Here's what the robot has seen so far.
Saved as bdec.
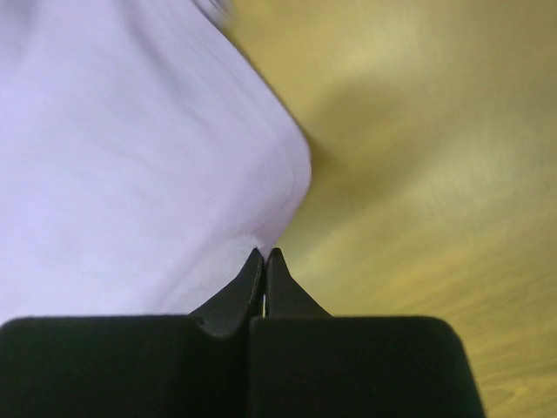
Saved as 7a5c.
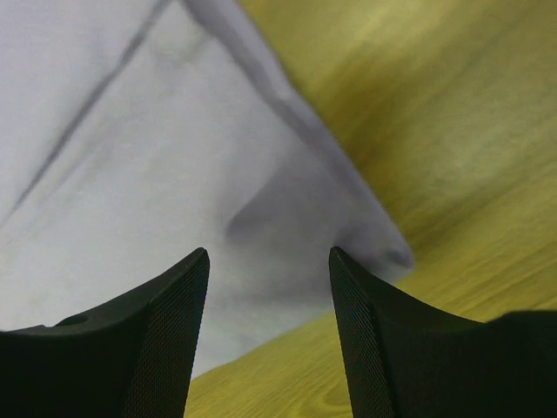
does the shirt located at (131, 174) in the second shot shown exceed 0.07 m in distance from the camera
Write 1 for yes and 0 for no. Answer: 1
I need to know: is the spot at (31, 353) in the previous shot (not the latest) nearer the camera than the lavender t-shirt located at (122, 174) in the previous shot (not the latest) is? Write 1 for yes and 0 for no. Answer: 1
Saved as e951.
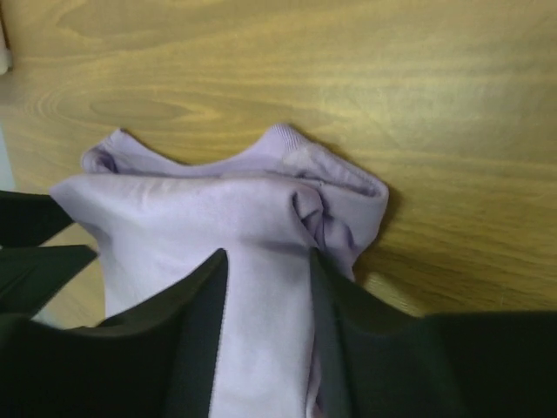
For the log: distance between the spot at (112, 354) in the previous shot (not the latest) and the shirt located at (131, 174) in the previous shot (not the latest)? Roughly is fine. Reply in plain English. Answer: I'd say 0.12 m.
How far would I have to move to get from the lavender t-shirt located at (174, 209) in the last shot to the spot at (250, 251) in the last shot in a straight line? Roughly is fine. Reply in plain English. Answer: approx 0.05 m
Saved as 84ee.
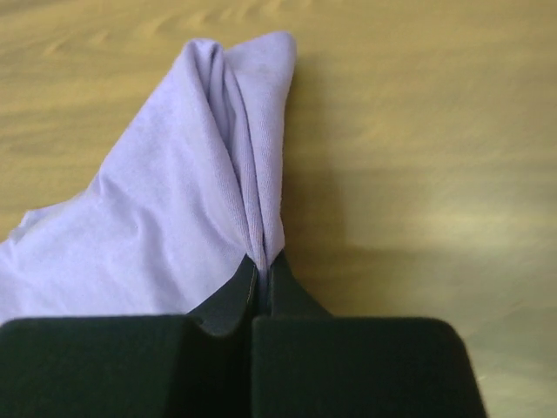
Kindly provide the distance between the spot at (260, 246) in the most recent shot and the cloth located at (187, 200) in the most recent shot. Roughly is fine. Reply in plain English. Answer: Estimated: 0.06 m.
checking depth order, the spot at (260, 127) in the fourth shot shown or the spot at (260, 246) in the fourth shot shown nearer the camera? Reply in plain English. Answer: Should be the spot at (260, 246) in the fourth shot shown.
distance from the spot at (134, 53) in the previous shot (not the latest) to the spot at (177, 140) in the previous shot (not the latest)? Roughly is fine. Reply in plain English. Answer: That's roughly 0.07 m.
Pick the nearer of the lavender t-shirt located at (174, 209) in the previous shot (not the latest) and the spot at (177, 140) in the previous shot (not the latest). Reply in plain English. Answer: Going with the lavender t-shirt located at (174, 209) in the previous shot (not the latest).
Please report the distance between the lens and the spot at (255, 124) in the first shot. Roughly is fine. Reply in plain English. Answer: 0.20 m from the camera.
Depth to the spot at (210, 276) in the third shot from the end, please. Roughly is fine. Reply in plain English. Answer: Roughly 0.17 m from the viewpoint.
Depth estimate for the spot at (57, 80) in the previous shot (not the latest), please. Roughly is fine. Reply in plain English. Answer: Around 0.34 m.
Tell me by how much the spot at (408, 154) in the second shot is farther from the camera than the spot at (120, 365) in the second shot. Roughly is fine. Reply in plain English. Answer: The spot at (408, 154) in the second shot sits 0.06 m further back.
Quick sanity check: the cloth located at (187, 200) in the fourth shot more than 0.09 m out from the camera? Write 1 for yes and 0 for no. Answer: 1
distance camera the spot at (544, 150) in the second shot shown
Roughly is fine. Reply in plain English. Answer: About 0.12 m from the camera.
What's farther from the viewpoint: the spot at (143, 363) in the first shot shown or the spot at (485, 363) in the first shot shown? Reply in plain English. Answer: Looks like the spot at (485, 363) in the first shot shown.
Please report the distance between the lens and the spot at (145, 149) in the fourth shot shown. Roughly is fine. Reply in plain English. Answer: Around 0.19 m.
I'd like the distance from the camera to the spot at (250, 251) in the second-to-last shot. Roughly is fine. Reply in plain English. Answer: It's roughly 0.17 m from the lens.
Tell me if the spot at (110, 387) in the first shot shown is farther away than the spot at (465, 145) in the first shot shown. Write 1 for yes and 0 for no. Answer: 0
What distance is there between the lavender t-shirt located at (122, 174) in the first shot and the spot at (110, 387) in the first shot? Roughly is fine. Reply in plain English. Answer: 0.22 m
